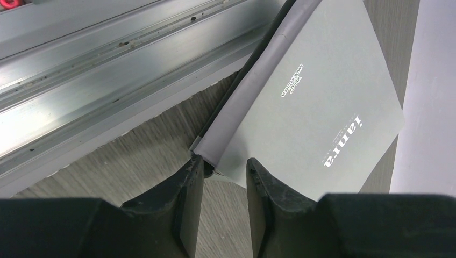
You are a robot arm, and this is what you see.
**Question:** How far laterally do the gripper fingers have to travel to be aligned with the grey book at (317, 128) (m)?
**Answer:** Right: 0.078m.

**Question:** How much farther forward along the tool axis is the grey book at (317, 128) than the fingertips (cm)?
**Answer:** Approx. 4.4cm.

